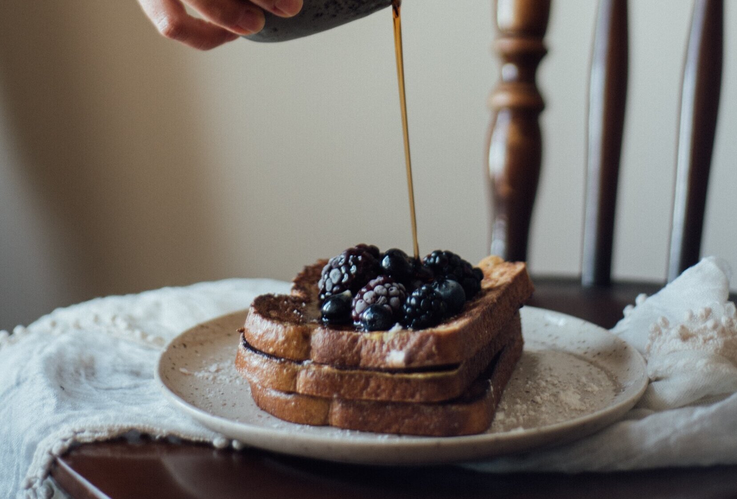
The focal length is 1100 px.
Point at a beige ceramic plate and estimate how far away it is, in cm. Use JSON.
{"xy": [525, 421], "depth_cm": 44.4}
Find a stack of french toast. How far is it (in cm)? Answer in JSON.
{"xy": [384, 355], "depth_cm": 44.2}
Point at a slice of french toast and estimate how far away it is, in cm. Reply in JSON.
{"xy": [391, 345], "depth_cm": 44.2}
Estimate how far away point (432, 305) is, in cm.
46.5
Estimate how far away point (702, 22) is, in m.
0.659
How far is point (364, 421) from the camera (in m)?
0.442
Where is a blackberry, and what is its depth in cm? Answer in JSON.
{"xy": [348, 271], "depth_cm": 50.2}
